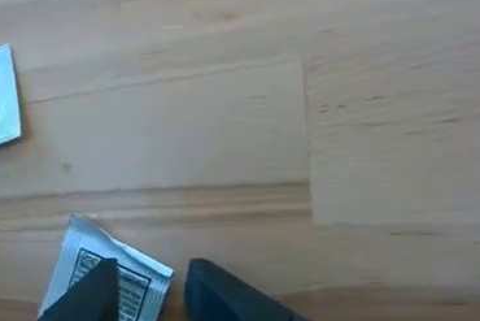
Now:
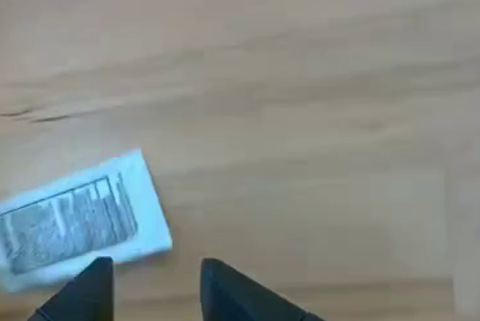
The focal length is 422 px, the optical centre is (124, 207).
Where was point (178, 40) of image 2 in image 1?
out of view
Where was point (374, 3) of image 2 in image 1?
out of view
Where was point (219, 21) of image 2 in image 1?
out of view
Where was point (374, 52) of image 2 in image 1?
out of view
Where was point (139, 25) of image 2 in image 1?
out of view
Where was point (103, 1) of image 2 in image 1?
out of view
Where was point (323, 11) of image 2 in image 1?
out of view
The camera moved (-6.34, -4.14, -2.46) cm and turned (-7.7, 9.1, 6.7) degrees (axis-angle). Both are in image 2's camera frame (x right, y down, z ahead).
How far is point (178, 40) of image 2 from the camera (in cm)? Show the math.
Same point in image 1: out of view, so can't triangulate
Depth: about 12.5 cm
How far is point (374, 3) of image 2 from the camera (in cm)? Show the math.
Same point in image 1: out of view, so can't triangulate
Depth: about 11.3 cm
